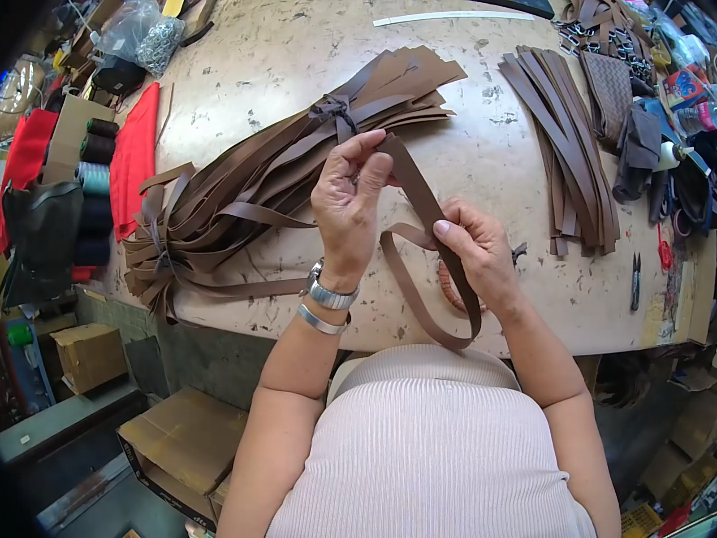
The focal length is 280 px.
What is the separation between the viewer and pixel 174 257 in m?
0.376

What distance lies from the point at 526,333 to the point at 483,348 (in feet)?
0.459

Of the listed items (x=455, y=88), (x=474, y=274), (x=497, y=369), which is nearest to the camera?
(x=474, y=274)

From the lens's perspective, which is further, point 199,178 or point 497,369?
point 199,178

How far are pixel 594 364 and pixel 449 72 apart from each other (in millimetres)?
1010

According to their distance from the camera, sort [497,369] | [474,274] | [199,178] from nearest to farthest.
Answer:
[474,274], [497,369], [199,178]

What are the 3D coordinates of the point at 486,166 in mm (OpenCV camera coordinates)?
(175, -144, 334)

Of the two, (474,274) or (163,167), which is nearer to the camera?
(474,274)

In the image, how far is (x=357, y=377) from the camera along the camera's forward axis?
0.348 meters

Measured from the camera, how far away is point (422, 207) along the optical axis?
21.7cm

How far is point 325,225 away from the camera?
209 millimetres

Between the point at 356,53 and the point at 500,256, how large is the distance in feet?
1.287

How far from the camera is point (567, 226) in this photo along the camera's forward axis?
1.006ft

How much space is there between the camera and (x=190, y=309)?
16.88 inches

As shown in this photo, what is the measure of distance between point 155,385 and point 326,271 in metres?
2.065

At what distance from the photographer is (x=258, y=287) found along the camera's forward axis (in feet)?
1.335

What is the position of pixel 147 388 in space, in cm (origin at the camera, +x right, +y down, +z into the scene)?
(-164.1, 89.5, 149.4)

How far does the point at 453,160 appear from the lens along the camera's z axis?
0.343 metres

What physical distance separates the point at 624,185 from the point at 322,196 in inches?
18.28

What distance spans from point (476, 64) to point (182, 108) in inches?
22.14

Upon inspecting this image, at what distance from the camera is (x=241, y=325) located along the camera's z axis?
0.414 metres

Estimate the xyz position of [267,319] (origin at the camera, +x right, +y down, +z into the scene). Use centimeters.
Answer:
(-14.2, 7.7, 40.6)
